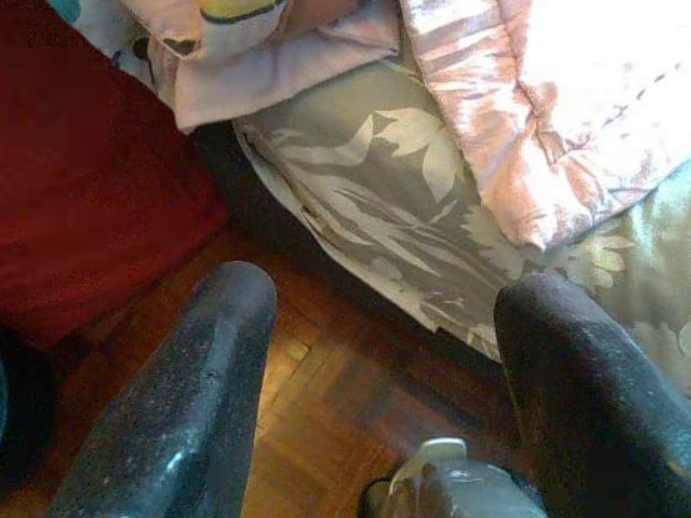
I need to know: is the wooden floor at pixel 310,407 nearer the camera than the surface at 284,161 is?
No.
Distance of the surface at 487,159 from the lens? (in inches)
12.0 in or so.
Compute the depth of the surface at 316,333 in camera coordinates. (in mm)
The depth is 693 mm.
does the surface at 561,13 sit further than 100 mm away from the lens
Yes.
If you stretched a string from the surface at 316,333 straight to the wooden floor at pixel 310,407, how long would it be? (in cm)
Roughly 9.9 cm in a straight line.
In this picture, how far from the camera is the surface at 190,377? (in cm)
Depth: 6.3 cm.
